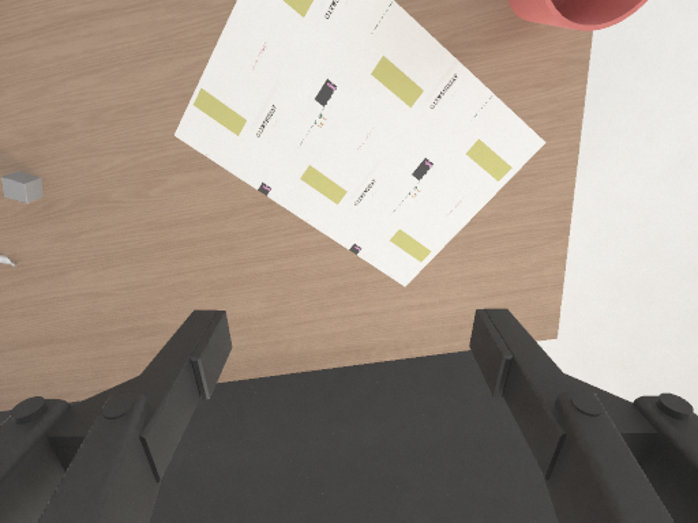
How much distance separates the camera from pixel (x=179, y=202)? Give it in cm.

approximately 38.5 centimetres

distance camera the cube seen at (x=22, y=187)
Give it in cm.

approximately 35.7 centimetres

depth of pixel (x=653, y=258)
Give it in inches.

approximately 45.5 inches

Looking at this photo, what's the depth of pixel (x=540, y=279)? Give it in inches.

approximately 16.8 inches

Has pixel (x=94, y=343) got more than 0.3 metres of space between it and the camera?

yes

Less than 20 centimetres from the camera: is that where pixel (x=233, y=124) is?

no

